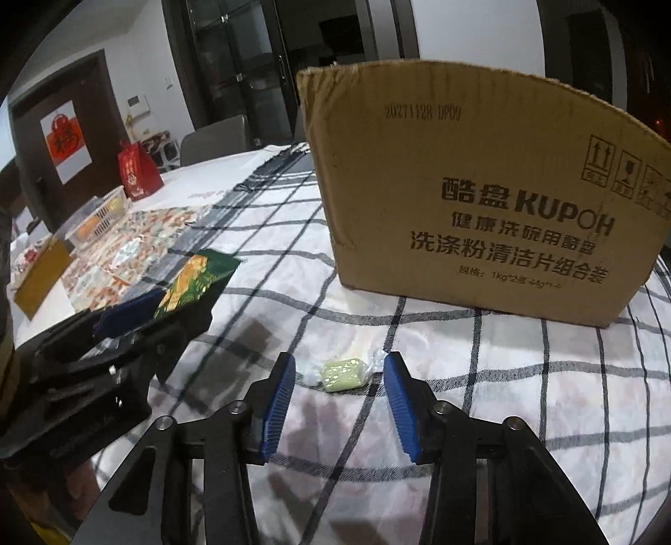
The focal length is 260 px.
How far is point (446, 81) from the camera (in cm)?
7.2
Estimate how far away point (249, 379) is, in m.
0.159
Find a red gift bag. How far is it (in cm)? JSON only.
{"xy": [141, 178], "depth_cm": 56.4}
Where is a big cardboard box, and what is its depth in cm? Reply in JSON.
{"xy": [472, 186], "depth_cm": 10.4}
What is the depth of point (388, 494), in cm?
9.9
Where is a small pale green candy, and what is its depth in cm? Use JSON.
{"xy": [346, 373], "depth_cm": 14.3}
